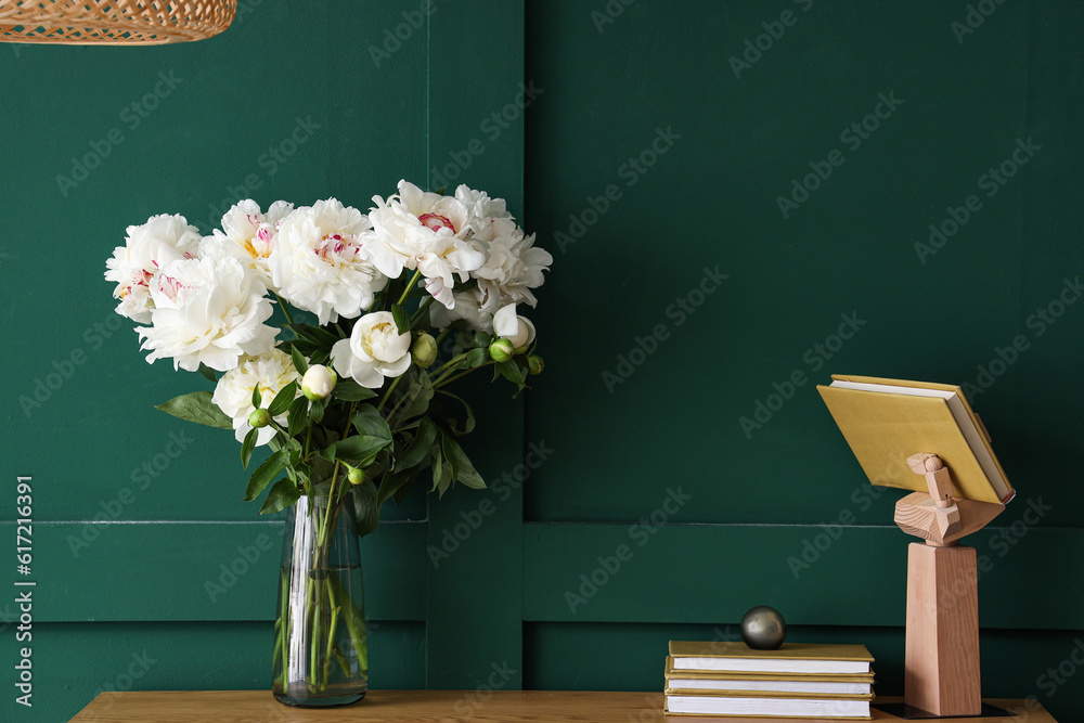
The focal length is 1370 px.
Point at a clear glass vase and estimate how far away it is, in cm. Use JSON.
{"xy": [320, 608], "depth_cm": 137.1}
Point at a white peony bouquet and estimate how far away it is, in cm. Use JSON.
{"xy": [356, 344], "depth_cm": 129.6}
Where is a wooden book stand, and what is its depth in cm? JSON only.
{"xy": [941, 594], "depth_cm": 138.7}
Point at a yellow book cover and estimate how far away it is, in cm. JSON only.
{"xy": [765, 680], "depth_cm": 138.7}
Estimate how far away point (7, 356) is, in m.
1.513
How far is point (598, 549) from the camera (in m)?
1.517
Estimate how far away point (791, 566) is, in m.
1.514
